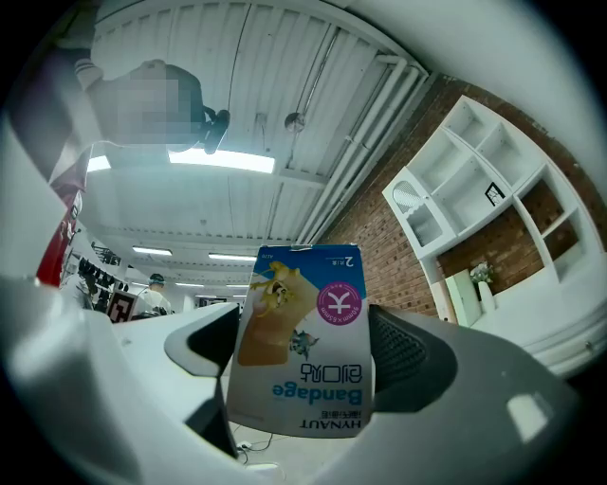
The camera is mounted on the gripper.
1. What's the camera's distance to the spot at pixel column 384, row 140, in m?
1.314 meters
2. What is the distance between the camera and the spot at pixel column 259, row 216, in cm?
280.7 centimeters
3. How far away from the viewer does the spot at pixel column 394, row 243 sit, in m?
1.369 meters
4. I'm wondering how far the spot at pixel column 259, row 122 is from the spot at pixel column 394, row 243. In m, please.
2.022 meters
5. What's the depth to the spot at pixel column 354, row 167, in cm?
161.5 centimeters
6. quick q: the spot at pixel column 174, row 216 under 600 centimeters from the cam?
Yes
